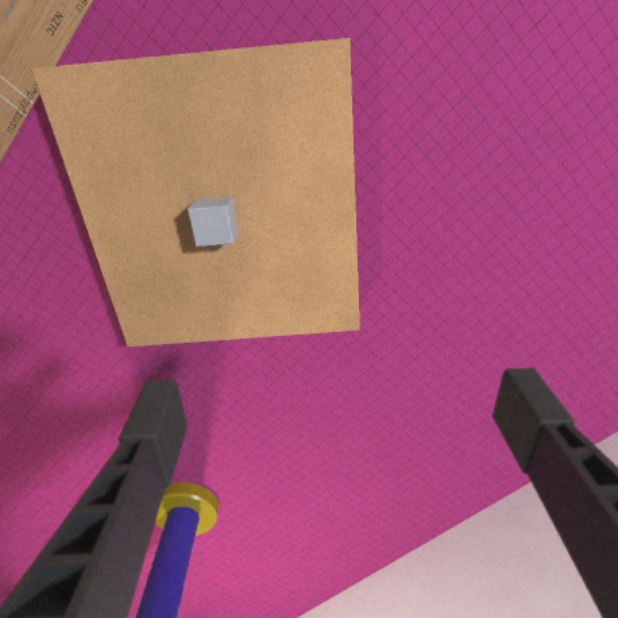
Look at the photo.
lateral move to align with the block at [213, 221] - 8.1 cm to the left
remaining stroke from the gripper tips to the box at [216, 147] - 27.1 cm
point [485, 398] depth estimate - 52.8 cm
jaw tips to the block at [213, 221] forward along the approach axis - 23.9 cm
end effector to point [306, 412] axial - 29.9 cm
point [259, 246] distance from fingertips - 27.8 cm
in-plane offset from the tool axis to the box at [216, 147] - 7.8 cm to the left; 3.0 cm up
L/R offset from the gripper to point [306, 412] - 0.8 cm to the left
